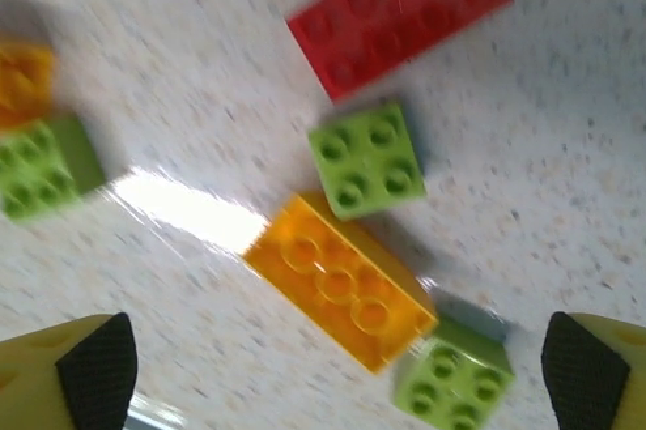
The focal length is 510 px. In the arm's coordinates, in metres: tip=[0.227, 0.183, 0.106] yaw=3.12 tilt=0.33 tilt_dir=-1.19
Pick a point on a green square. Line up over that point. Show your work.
Green square: pixel (369, 169)
Going straight down, the gripper lands at: (368, 220)
Error right in the image ≈ 0.000 m
Error up in the image ≈ 0.017 m
Image right, in the arm's axes = (cos(yaw), sin(yaw)) = (cos(3.12), sin(3.12)) = (-1.000, 0.022)
Image up, in the arm's axes = (-sin(yaw), cos(yaw)) = (-0.022, -1.000)
Move = error right × image right + error up × image up = 0.000 × (-1.000, 0.022) + 0.017 × (-0.022, -1.000) = (0.000, -0.017) m
Target = tip + move = (0.227, 0.183) + (0.000, -0.017) = (0.227, 0.166) m
Length of the move = √(0.000² + (-0.017)²) = 0.017 m
Lined up before moving (within 0.02 m)? 0.017 < 0.02, so yes
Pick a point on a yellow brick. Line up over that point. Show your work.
Yellow brick: pixel (327, 267)
Going straight down, the gripper lands at: (368, 220)
Error right in the image ≈ -0.015 m
Error up in the image ≈ -0.017 m
Image right, in the arm's axes = (cos(yaw), sin(yaw)) = (cos(3.12), sin(3.12)) = (-1.000, 0.022)
Image up, in the arm's axes = (-sin(yaw), cos(yaw)) = (-0.022, -1.000)
Move = error right × image right + error up × image up = -0.015 × (-1.000, 0.022) + (-0.017) × (-0.022, -1.000) = (0.015, 0.017) m
Target = tip + move = (0.227, 0.183) + (0.015, 0.017) = (0.242, 0.200) m
Length of the move = √(0.015² + 0.017²) = 0.023 m
Lined up before moving (within 0.02 m)? 0.023 ≥ 0.02, so no
